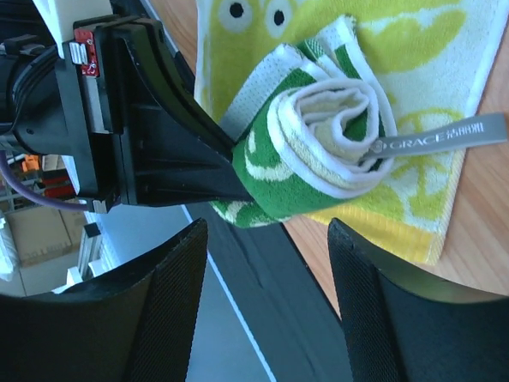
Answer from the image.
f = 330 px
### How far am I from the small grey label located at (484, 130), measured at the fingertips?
10 cm

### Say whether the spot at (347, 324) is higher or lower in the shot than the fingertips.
lower

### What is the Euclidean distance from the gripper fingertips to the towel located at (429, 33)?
11 cm

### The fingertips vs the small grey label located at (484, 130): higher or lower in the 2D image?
lower

